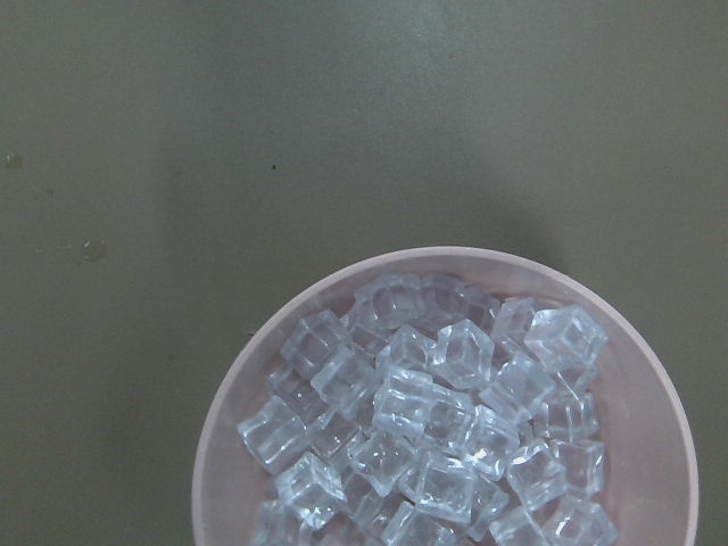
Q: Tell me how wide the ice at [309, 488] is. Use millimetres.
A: 29 millimeters
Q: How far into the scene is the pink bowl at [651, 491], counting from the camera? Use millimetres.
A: 229 millimeters
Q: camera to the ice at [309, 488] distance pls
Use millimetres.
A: 239 millimeters
